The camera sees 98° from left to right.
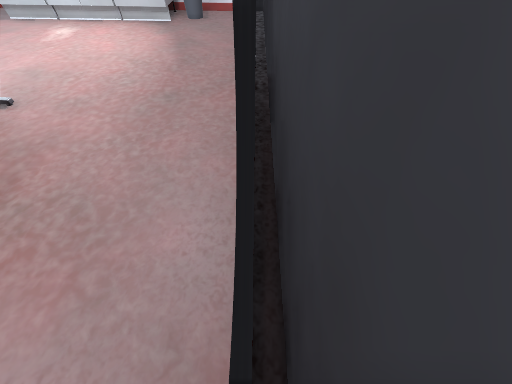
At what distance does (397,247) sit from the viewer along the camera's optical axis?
0.154 m

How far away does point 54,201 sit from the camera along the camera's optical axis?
1021 mm

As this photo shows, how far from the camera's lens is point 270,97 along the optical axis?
1.461 metres

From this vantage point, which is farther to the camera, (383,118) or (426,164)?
(383,118)

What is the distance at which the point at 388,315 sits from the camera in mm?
163

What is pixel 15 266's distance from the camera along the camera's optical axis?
830 mm

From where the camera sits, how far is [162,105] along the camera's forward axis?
5.103ft

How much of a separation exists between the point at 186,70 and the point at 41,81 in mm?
1115

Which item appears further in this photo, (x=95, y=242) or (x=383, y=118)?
(x=95, y=242)

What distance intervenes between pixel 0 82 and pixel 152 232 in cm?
203.4

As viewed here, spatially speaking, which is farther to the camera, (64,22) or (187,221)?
(64,22)

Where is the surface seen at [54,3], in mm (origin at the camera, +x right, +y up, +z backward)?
(-2398, 2243, -2668)

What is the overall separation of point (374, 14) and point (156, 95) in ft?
5.793

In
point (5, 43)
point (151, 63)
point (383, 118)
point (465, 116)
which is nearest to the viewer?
point (465, 116)

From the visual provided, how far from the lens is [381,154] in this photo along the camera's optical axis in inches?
6.86

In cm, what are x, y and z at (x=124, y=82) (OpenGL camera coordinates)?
(-103.6, 86.3, -176.6)

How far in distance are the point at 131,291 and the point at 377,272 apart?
2.783 ft

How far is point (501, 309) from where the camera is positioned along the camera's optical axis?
0.089m

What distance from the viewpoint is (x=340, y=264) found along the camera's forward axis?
0.254m

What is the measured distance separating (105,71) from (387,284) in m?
2.451

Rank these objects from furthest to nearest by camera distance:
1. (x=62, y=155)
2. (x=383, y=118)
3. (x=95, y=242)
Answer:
1. (x=62, y=155)
2. (x=95, y=242)
3. (x=383, y=118)

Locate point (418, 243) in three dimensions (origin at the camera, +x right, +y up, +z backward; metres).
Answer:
(0.097, -0.031, -0.134)

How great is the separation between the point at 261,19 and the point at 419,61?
11.626 ft
